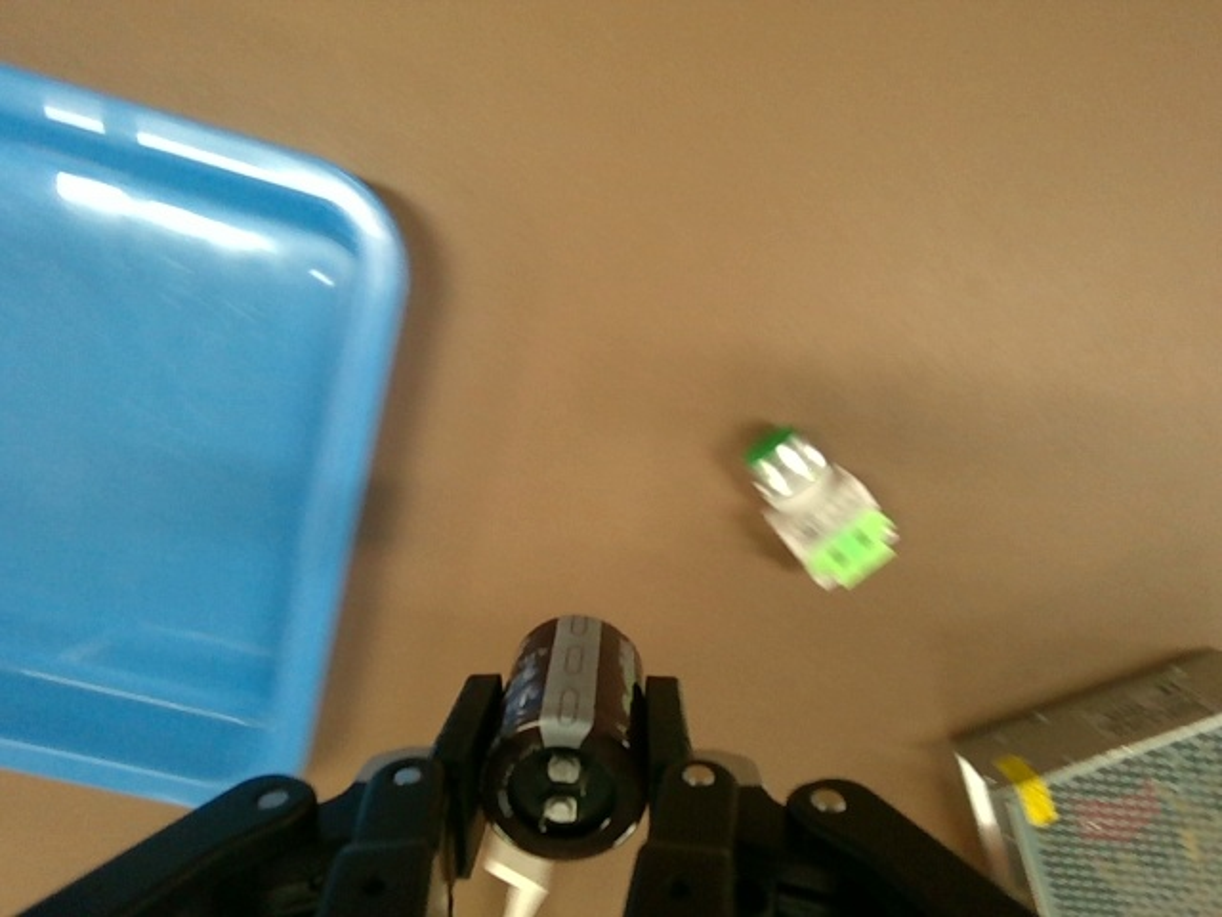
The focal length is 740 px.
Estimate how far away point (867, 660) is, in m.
0.331
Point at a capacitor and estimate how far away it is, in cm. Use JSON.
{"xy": [566, 759], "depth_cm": 12.6}
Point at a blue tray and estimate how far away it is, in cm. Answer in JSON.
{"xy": [205, 281], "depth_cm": 28.5}
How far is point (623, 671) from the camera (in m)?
0.147
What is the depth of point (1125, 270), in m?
0.295
